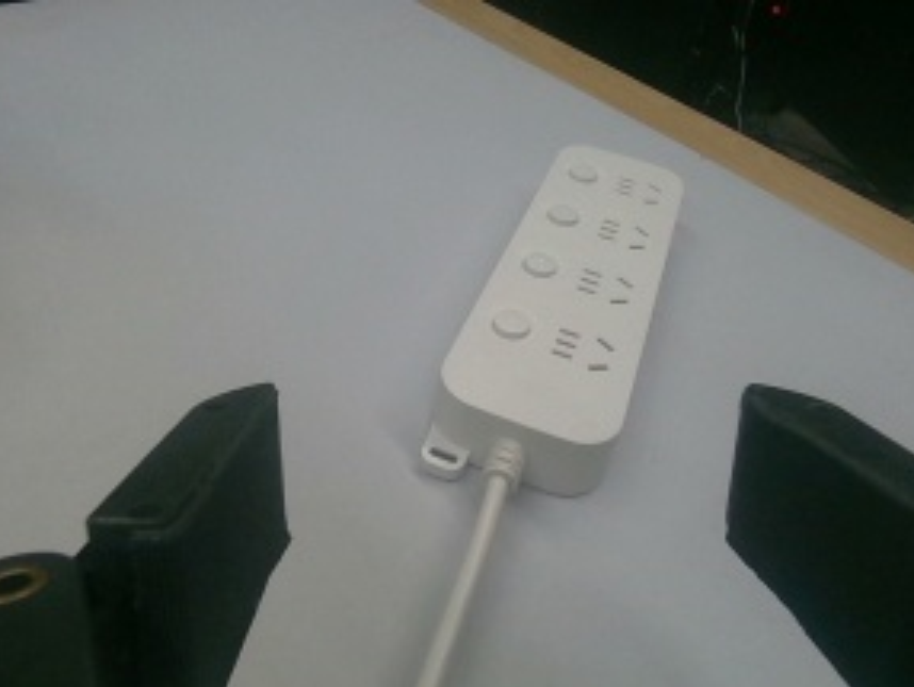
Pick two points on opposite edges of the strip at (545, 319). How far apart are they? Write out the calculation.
Real size ≈ 6.6 cm
Edges: (477, 302), (644, 344)
Size in the image = √((644 − 477)² + (344 − 302)²) = 172 px
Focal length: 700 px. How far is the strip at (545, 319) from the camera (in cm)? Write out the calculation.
Depth = focal length × real size / size in the image = 700 × 6.6 / 172 = 26.9 cm
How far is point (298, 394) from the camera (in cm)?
27.3
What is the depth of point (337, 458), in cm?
25.5
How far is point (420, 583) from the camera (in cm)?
22.5
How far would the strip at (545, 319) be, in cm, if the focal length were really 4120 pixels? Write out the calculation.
Depth = focal length × real size / size in the image = 4120 × 6.6 / 172 = 158.1 cm
